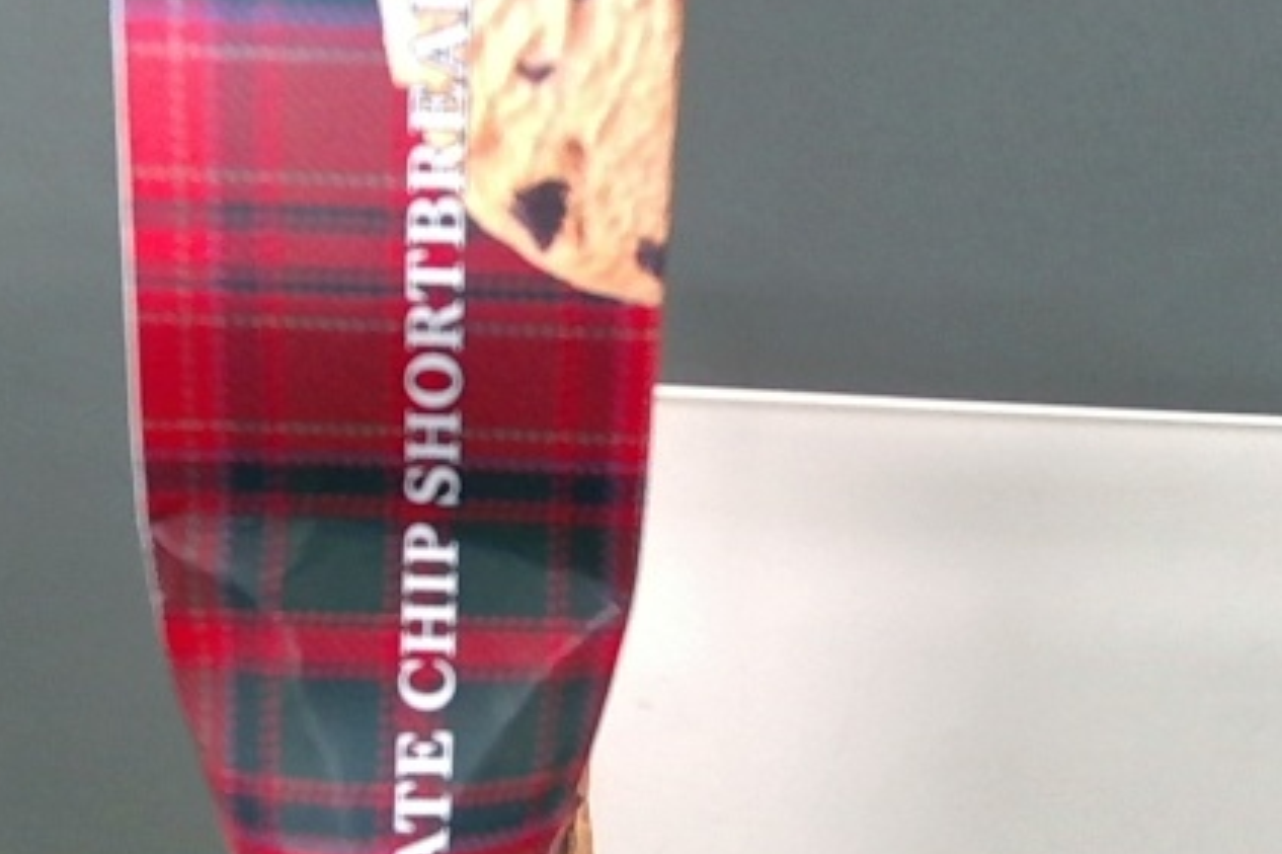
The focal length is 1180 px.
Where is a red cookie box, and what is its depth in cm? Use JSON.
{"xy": [414, 512], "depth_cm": 8.4}
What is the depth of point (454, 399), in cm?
8.3
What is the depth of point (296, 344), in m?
0.08
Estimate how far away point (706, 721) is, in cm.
46.8
